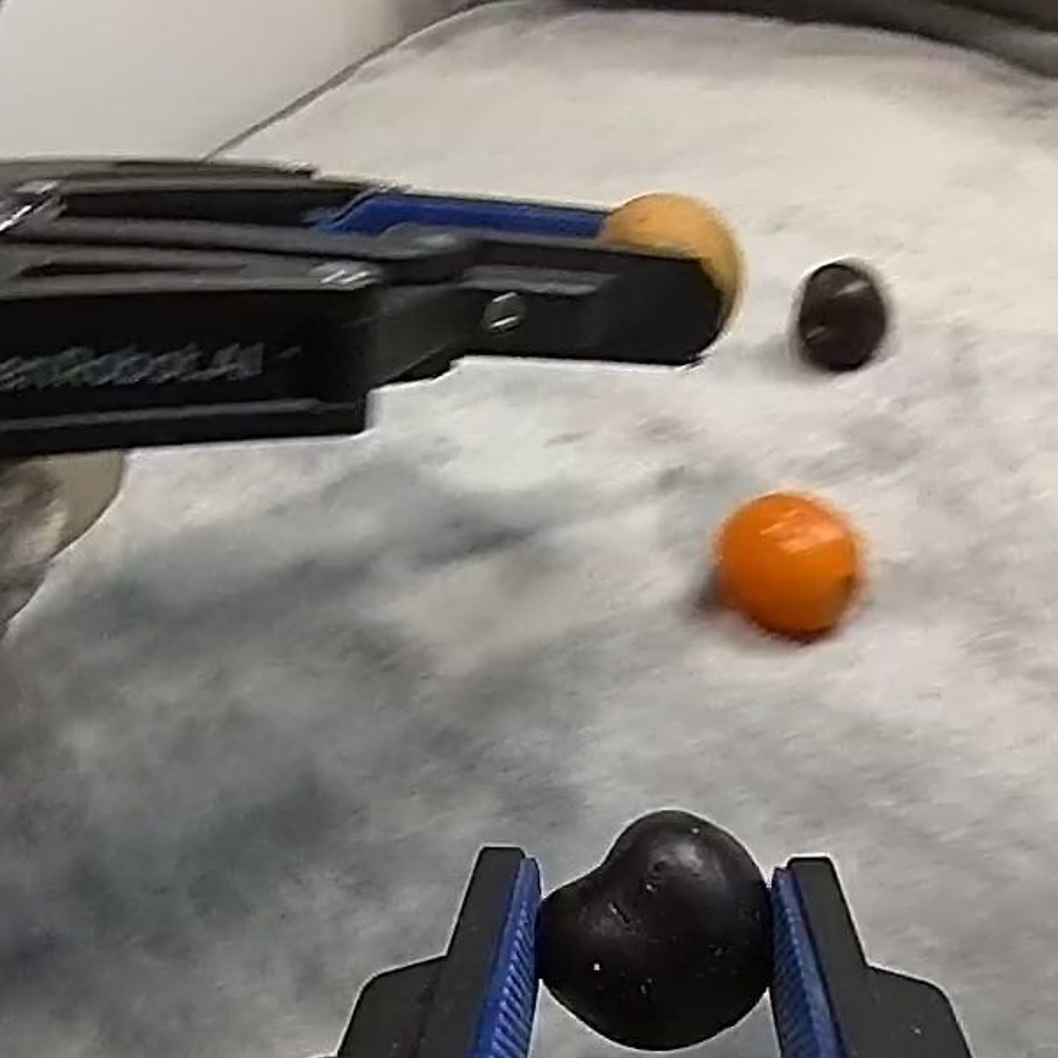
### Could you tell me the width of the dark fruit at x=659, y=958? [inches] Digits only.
1.1

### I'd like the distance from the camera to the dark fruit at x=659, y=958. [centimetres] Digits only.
11.4

